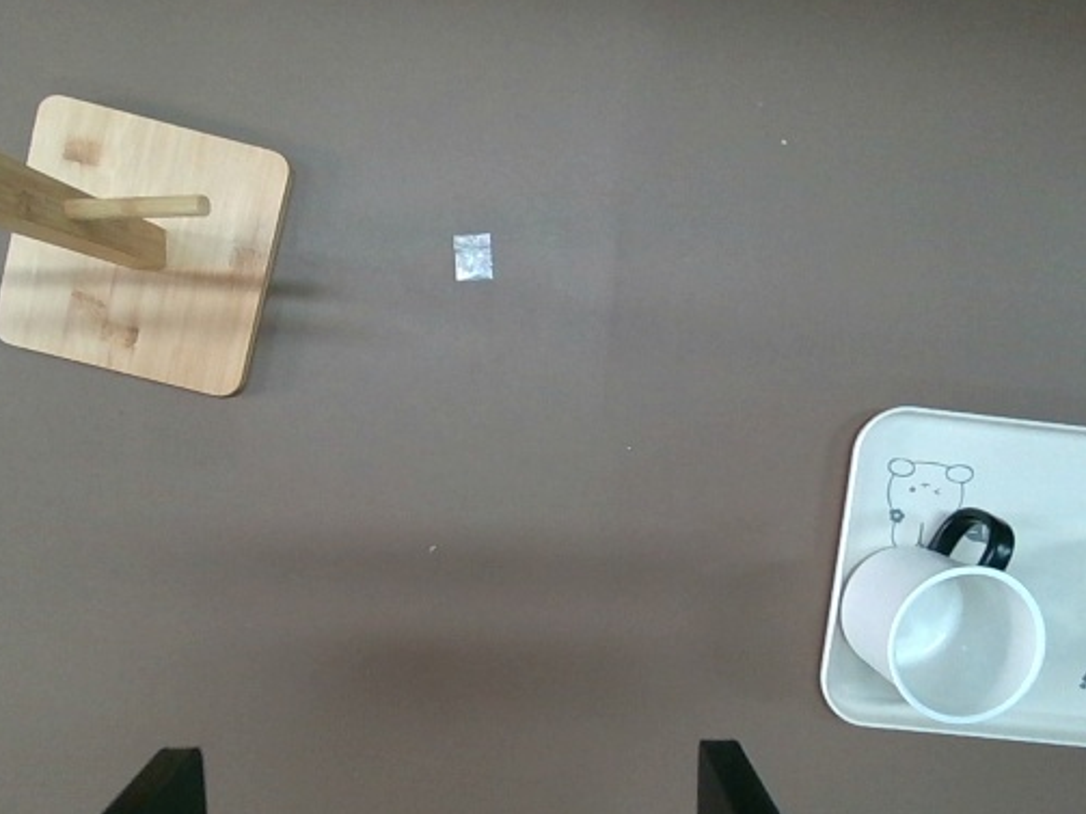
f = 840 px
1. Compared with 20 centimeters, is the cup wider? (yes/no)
no
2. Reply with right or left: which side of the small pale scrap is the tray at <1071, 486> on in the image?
right
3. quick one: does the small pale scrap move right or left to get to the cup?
right
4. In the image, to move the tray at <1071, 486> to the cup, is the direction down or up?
down
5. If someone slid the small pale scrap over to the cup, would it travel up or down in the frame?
down
